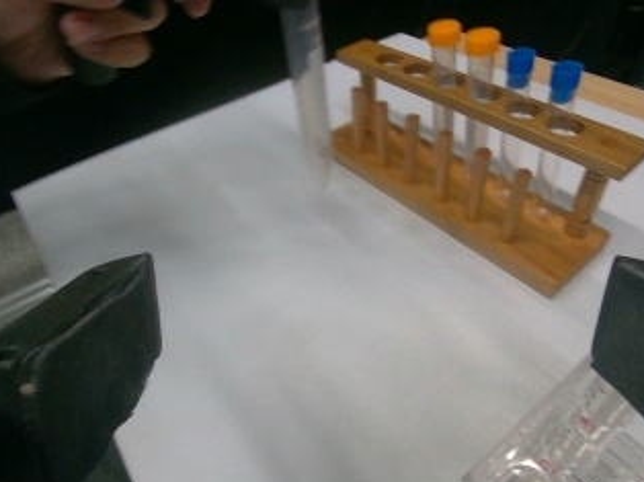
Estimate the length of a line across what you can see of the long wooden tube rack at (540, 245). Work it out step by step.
Physical size ≈ 19.5 cm
Edge pixels: (348, 124), (592, 216)
Size in pixels = √((592 - 348)² + (216 - 124)²) = 261 px
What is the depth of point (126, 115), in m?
1.187
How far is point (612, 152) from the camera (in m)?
0.248
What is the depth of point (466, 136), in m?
0.331
